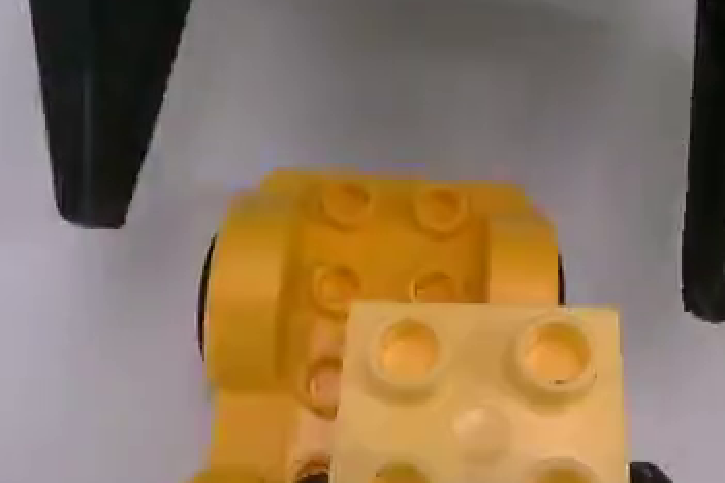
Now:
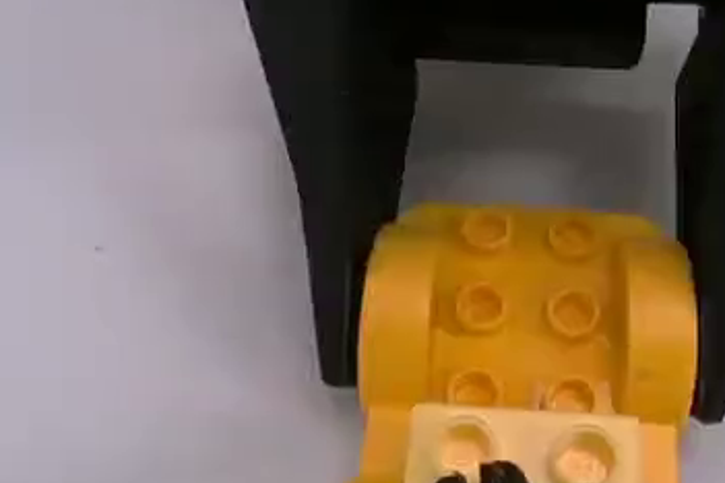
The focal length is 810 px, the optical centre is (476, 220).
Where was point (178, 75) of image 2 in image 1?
hidden
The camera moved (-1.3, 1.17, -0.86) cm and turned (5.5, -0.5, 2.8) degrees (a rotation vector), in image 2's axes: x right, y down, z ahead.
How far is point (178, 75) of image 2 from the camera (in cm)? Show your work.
Same point in image 1: hidden, so can't triangulate
Depth ≈ 19.5 cm
